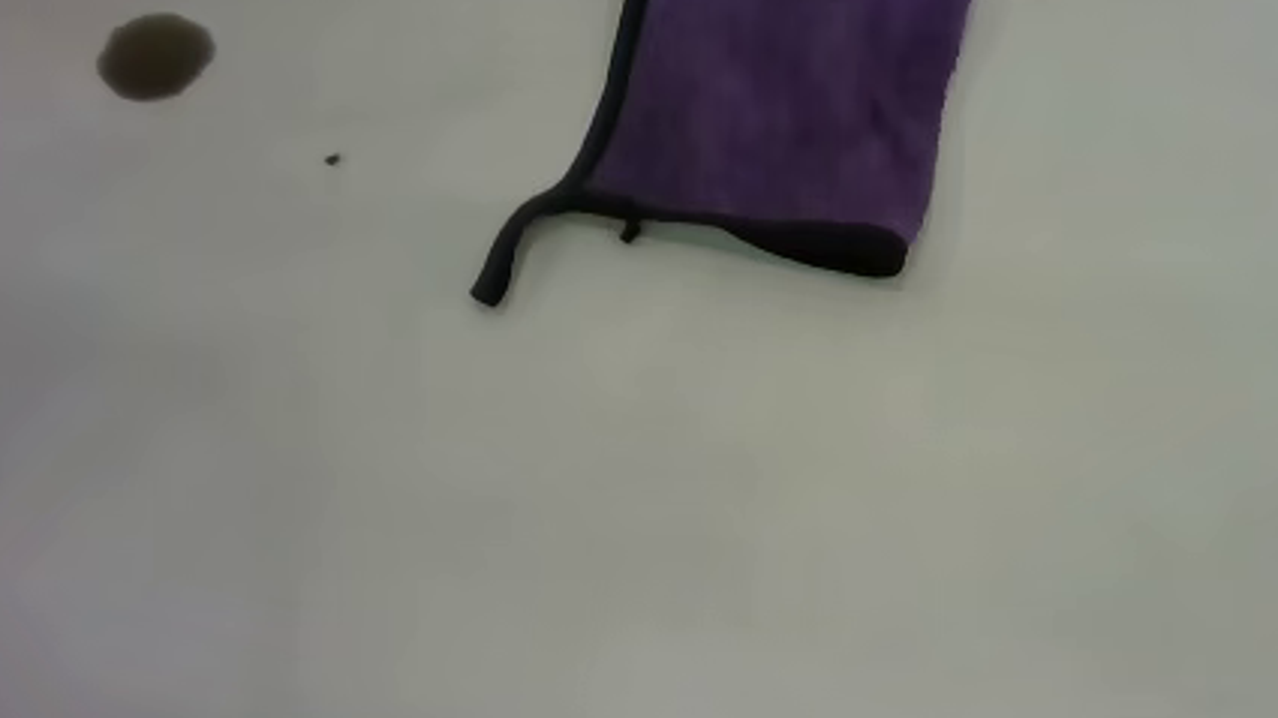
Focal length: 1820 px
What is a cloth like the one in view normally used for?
Wiping and cleaning surfaces

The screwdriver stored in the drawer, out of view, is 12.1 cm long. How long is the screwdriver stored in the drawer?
The screwdriver in the drawer is 12.1 cm long.

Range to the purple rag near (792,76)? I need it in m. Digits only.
0.573

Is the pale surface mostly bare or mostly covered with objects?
The pale surface is mostly bare.

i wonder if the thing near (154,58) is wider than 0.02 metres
yes

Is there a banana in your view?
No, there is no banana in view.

